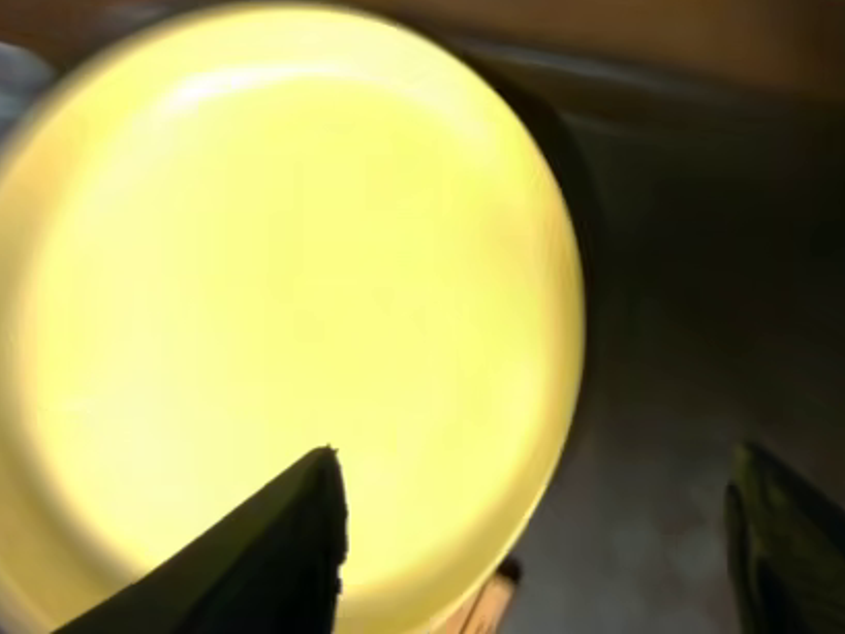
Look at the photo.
Q1. If the gripper were to line up with the yellow plate located at <240, 283>, would it shift left or right? Use a full sentence.
A1. With the gripper as reference, the yellow plate located at <240, 283> sits to the left.

Q2. How far must the jaws travel forward to reach the level of the yellow plate located at <240, 283>? (in inches) No need to be exact. Use a full sentence.
A2. In the gripper's forward direction, the gap from the tips to the yellow plate located at <240, 283> measures 5 in.

